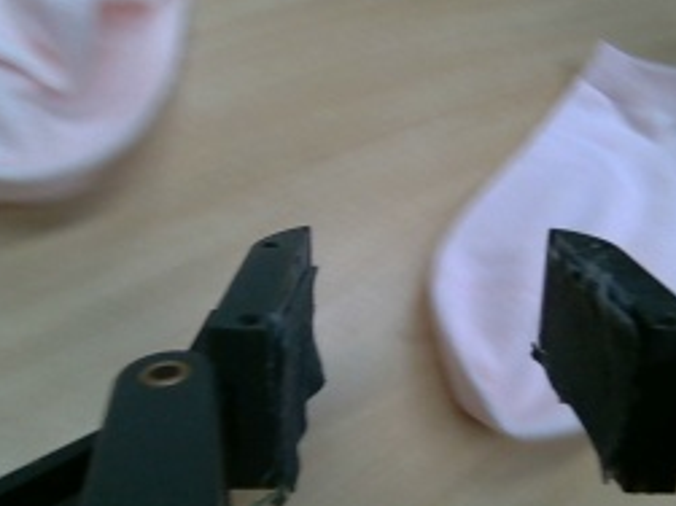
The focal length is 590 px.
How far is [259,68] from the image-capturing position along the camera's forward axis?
188 mm

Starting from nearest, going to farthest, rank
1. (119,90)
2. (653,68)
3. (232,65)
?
(119,90), (232,65), (653,68)

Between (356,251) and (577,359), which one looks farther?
(356,251)

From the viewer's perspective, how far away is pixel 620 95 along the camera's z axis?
0.737 ft

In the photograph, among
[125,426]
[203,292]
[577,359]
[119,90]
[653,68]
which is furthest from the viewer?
[653,68]

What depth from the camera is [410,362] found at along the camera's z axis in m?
0.141

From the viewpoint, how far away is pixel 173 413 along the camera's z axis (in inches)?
2.53

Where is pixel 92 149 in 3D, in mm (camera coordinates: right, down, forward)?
(-56, -24, 138)

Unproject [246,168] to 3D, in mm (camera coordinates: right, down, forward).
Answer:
(-25, -23, 163)

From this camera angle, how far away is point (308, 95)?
0.187 metres

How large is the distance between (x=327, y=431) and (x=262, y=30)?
0.137 meters

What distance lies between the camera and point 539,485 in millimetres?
132

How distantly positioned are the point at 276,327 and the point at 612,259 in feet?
0.170

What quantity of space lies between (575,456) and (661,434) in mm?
74

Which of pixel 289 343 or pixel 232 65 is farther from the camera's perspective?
pixel 232 65

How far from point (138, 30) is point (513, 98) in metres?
0.131

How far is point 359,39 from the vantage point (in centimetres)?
21.2

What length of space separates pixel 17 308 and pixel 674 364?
12.1 centimetres

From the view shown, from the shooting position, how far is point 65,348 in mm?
122

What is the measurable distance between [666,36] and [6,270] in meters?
0.308

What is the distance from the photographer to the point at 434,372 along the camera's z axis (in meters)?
0.142

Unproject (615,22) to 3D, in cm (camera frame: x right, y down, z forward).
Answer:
(13.6, -11.3, 28.0)

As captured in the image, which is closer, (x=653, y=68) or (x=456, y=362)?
(x=456, y=362)
